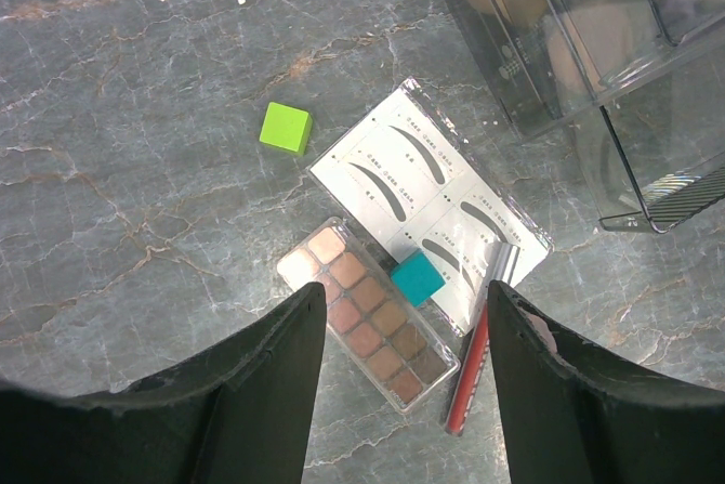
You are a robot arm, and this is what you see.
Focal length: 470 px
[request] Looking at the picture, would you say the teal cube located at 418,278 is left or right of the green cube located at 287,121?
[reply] right
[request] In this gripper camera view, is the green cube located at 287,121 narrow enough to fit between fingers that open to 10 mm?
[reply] no
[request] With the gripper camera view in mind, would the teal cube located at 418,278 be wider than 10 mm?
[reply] yes
